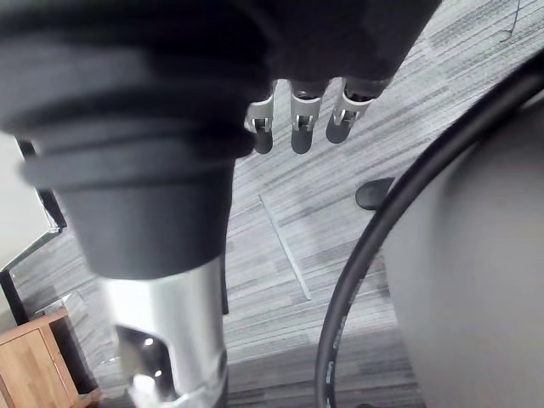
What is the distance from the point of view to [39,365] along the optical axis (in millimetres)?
1019

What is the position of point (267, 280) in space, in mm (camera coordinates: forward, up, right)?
(694, -180, 5)

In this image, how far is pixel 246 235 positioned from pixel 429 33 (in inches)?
23.41

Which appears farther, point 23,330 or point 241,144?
point 23,330

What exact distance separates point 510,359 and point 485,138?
0.200 ft

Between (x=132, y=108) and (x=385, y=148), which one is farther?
(x=385, y=148)

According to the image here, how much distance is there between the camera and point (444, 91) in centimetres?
49.9

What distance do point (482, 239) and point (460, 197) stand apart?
14mm

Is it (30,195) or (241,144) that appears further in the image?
(30,195)

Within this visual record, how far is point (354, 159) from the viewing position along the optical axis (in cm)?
56.6

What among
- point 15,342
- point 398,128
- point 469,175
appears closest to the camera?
point 469,175

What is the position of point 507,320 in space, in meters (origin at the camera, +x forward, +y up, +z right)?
(0.062, -0.026, 0.059)

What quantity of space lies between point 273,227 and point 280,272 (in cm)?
12.1

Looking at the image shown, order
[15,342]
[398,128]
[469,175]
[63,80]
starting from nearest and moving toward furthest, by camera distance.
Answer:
1. [63,80]
2. [469,175]
3. [398,128]
4. [15,342]

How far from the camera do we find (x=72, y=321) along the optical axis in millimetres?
1049

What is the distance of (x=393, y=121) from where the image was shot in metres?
0.532

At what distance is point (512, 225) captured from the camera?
2.50 inches

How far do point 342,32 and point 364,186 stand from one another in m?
0.523

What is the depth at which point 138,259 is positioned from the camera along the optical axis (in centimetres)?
5.2

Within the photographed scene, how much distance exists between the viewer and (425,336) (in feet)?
0.286

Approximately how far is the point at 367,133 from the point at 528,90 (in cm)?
52.1

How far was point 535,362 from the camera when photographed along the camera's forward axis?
0.063 meters

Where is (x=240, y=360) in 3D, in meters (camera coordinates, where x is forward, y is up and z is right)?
(0.758, -0.436, -0.075)
